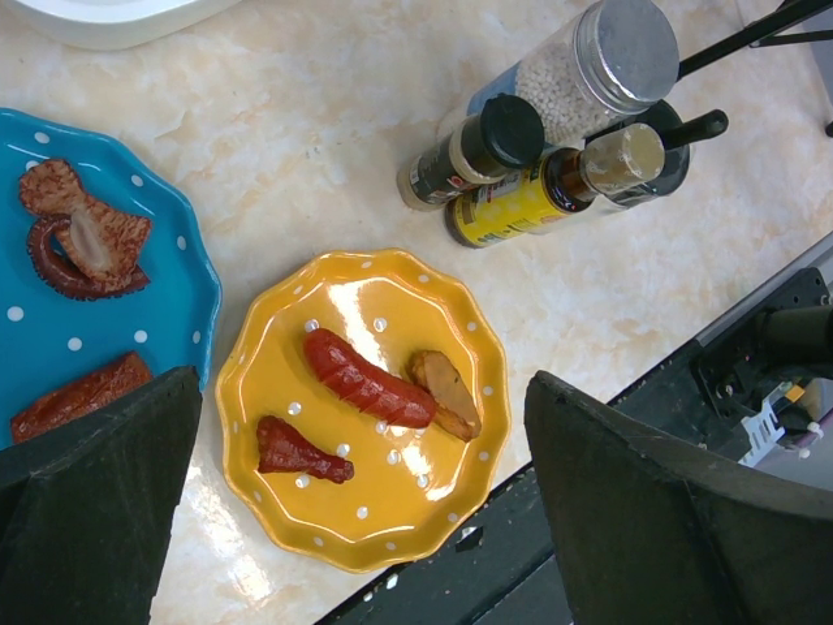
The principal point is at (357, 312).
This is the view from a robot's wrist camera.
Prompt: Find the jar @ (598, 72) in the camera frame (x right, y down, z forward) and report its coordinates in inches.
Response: (4.6, -4.6, 10.7)

